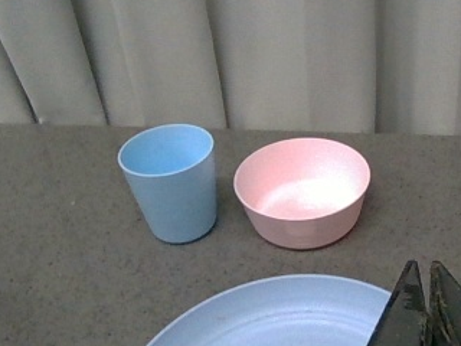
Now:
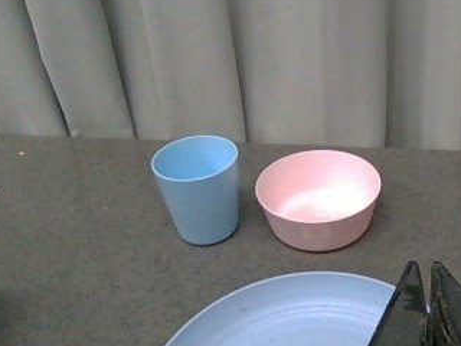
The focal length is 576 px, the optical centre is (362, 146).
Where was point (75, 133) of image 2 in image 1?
[42, 120]
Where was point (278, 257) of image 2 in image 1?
[260, 256]
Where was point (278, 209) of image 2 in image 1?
[259, 204]
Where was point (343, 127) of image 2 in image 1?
[330, 112]
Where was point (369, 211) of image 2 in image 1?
[358, 204]
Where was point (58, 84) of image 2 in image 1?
[21, 68]
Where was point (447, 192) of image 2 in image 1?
[441, 181]
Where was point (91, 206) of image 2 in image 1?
[58, 201]
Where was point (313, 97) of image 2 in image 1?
[297, 80]
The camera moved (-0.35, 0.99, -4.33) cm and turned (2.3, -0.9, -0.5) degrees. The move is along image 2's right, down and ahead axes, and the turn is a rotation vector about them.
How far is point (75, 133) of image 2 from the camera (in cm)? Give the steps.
Same point in image 1: (42, 120)
Lens distortion: small
Corrected for the turn = (42, 120) rotated by (-2.3, 0.9, 0.5) degrees = (54, 141)
Shift in x = 54 - 75 = -21 px
Pixels from centre = 54 - 362 = -308 px
Depth = (focal length * move right - pixels from centre * move ahead) / shift = (576 * (-0.35) - (-308) * (-4.33)) / (-21) = (-201.6 - 1333.64) / (-21) = -1535.24 / (-21) = 73.1 cm
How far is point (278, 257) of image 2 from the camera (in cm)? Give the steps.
Same point in image 1: (260, 256)
Lens distortion: small
Corrected for the turn = (260, 256) rotated by (-2.3, 0.9, 0.5) degrees = (267, 279)
Shift in y = 279 - 257 = 22 px
Pixels from centre = 279 - 146 = 133 px
Depth = (focal length * move down - pixels from centre * move ahead) / shift = (576 * 0.99 - 133 * (-4.33)) / 22 = (570.24 - (-575.89)) / 22 = 1146.13 / 22 = 52.1 cm
